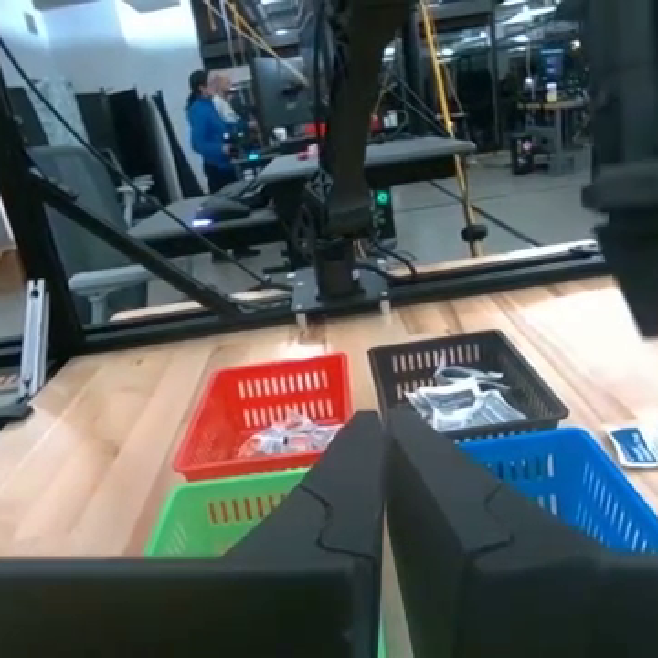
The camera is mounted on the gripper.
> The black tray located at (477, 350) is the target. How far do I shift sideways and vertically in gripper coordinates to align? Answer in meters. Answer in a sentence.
Move the gripper 0.110 meters to the right and 0.131 meters down.
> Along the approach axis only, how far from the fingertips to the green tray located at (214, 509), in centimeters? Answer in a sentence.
The axial distance from the jaws to the green tray located at (214, 509) is 18.6 centimeters.
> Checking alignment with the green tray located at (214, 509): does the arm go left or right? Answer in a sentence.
The lateral correction needed for the green tray located at (214, 509) is to the left.
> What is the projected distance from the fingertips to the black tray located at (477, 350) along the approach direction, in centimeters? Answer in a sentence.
The along-axis distance from the fingertips to the black tray located at (477, 350) works out to 35.8 centimeters.
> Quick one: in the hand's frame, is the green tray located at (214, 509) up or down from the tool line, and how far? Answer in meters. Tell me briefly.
Go 0.159 meters down.
